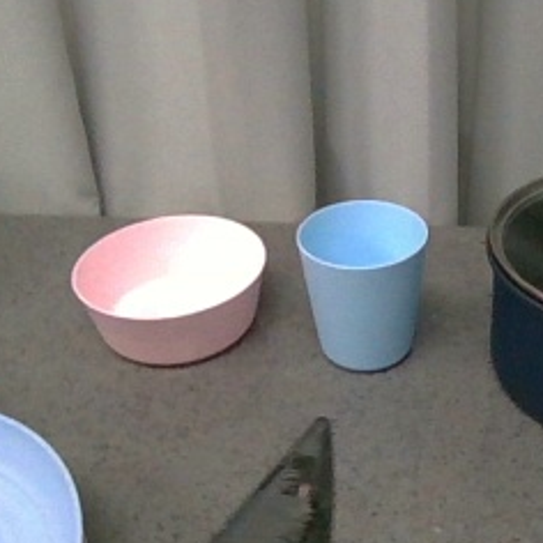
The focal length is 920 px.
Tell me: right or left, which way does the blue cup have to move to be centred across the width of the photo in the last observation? left
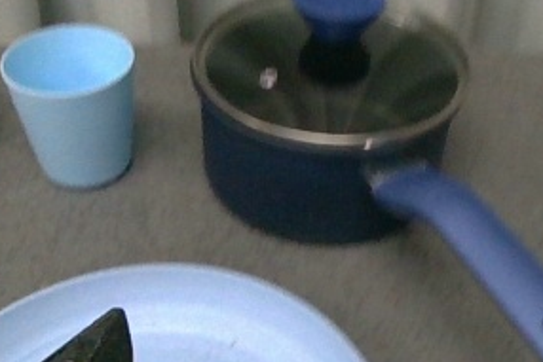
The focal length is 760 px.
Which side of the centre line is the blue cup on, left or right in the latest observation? left
